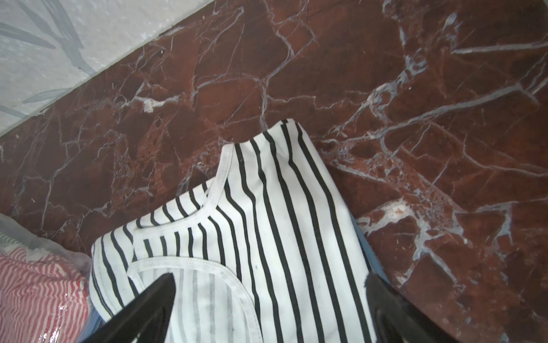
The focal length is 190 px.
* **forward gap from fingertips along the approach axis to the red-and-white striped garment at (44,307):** 99 millimeters.
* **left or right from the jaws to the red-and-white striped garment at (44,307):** Left.
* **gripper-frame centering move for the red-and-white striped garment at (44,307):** 317 millimeters left and 194 millimeters down.
